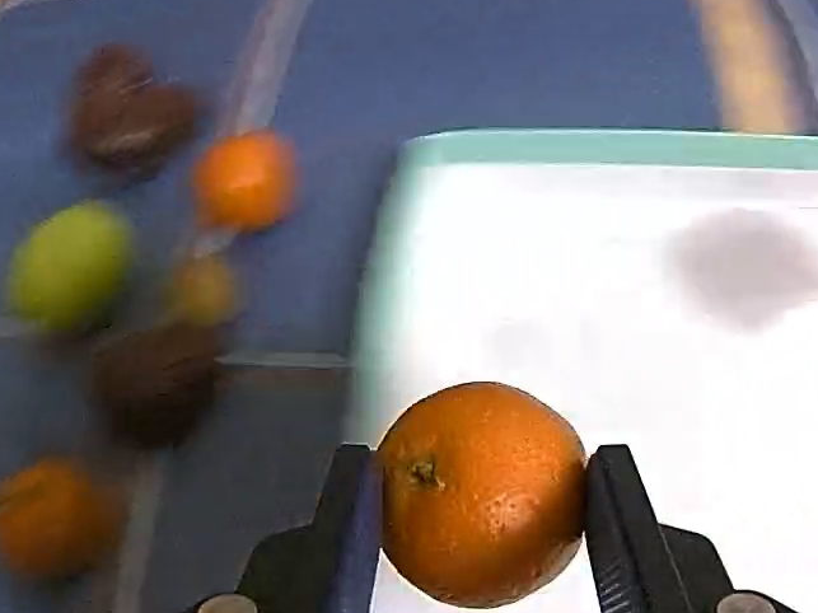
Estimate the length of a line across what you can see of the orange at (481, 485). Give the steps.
Physical span: about 3.7 cm
Edges: (481, 382), (481, 607)
Apparent span = 607 - 382 = 225 px
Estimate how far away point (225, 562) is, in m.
0.205
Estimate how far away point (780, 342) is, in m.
0.234
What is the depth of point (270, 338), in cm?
25.0
